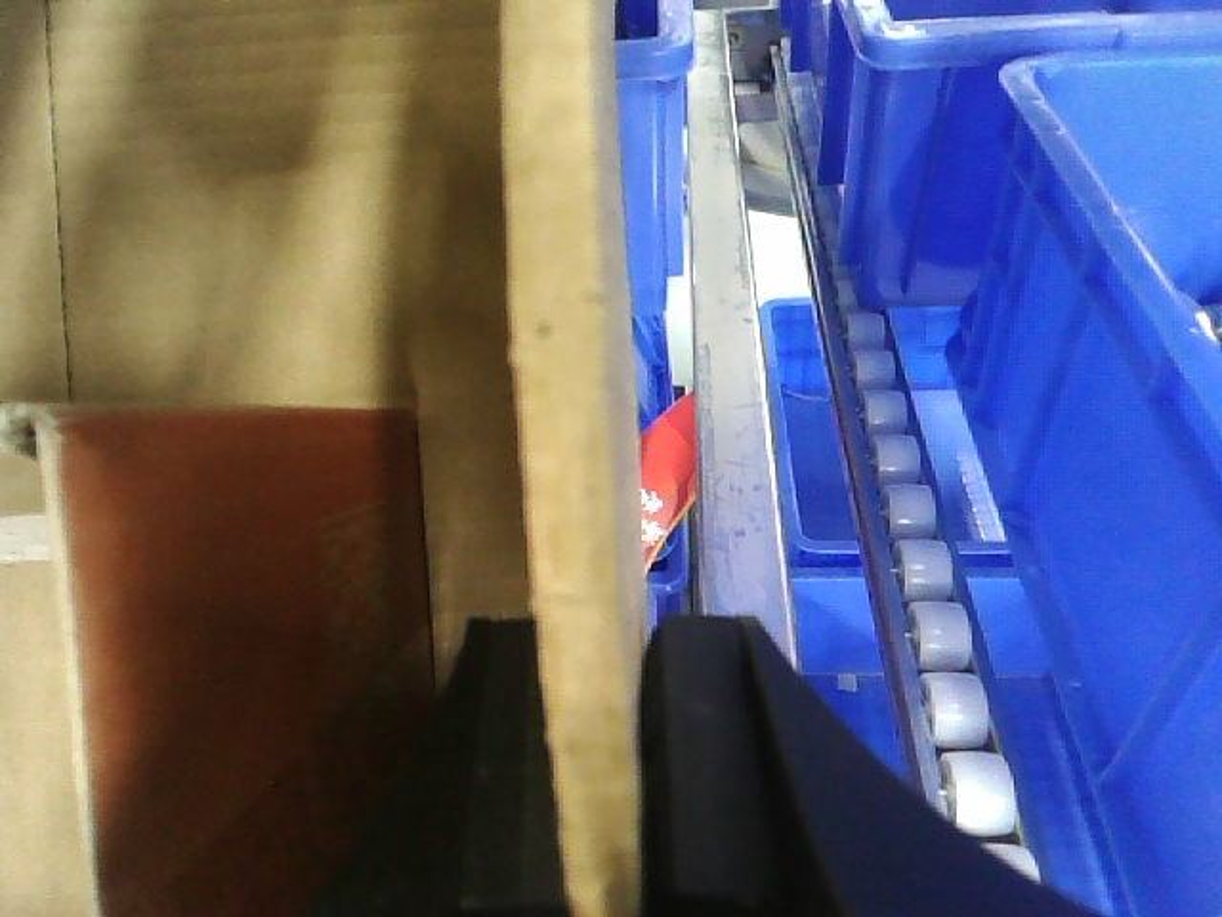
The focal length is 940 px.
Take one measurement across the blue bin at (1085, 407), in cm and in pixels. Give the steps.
True size ≈ 32.0 cm
Endpoints: (1085, 56), (1085, 772)
Size in pixels = 772 − 56 = 716 px
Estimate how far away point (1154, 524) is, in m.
0.329
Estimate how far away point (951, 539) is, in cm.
48.4
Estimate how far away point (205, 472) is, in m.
0.128
